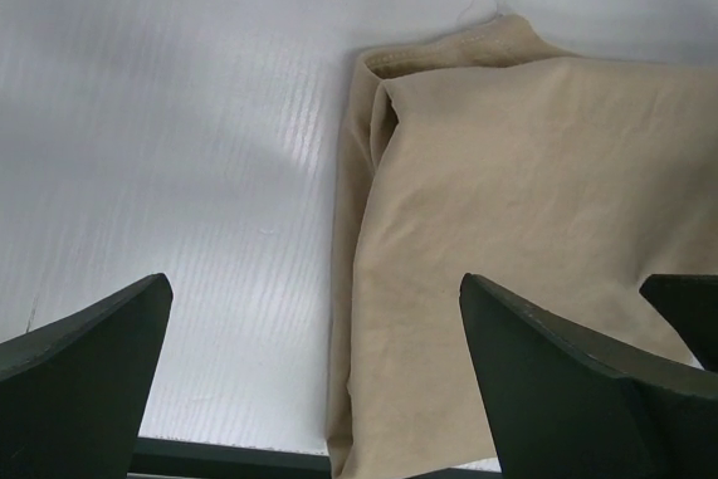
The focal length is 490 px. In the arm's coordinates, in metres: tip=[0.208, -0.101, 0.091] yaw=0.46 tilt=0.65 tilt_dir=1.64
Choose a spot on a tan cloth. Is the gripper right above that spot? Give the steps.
Tan cloth: at (514, 161)
Spot straight below the gripper: (257, 216)
Error right in the image ≈ 0.131 m
Error up in the image ≈ 0.020 m
Image right, in the arm's axes = (cos(yaw), sin(yaw)) = (cos(0.46), sin(0.46)) = (0.896, 0.444)
Image up, in the arm's axes = (-sin(yaw), cos(yaw)) = (-0.444, 0.896)
Move = error right · image right + error up · image up = 0.131 · (0.896, 0.444) + 0.020 · (-0.444, 0.896) = (0.108, 0.076) m
Goal = tip + move = (0.208, -0.101) + (0.108, 0.076) = (0.316, -0.025) m
Length of the move = √(0.108² + 0.076²) = 0.132 m
Lined up (within 0.02 m)? 0.132 ≥ 0.02, so no
